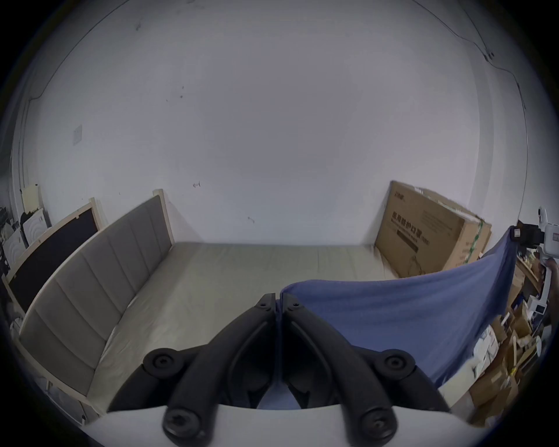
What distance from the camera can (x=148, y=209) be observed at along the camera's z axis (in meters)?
0.743

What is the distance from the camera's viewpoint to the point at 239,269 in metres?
0.845

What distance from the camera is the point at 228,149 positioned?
2.684ft

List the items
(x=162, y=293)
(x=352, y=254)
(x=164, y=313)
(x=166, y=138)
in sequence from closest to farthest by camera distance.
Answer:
(x=164, y=313), (x=162, y=293), (x=166, y=138), (x=352, y=254)

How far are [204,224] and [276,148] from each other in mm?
652

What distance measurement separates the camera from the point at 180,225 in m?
1.001

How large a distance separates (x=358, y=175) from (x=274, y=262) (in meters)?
0.733

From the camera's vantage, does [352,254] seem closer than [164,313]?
No

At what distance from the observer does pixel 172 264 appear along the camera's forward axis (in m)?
0.824

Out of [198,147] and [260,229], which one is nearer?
[198,147]

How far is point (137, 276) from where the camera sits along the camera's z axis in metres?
0.608

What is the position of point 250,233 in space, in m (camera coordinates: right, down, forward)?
(-0.190, 0.061, 1.056)

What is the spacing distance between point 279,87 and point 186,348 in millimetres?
1239

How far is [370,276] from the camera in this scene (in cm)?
82.3

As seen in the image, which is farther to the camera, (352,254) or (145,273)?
(352,254)

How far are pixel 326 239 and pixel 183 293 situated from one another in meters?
0.930

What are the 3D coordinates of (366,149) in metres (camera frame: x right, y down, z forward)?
(0.526, -0.451, 0.847)

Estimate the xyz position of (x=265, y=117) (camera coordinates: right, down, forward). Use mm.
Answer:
(-78, -563, 753)

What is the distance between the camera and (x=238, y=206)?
0.972 meters

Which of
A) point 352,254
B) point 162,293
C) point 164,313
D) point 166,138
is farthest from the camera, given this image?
point 352,254

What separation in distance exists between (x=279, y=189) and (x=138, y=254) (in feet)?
2.816

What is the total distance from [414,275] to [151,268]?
1.477m

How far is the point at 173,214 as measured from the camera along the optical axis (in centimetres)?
96.1
